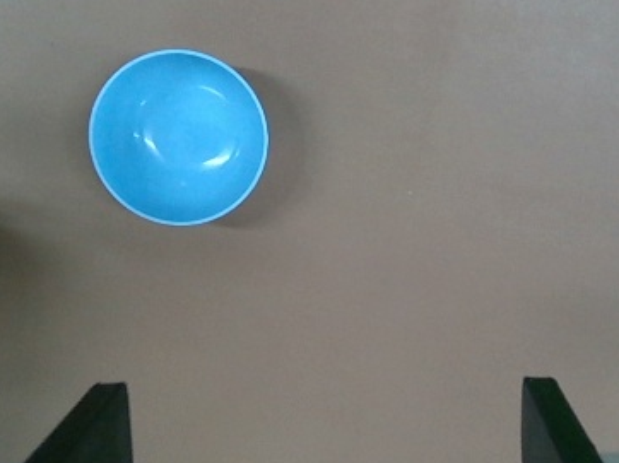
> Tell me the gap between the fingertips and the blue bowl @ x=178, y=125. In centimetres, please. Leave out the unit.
42.1
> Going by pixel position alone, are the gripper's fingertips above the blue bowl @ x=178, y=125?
no
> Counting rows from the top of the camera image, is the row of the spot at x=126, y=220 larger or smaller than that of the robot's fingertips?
smaller
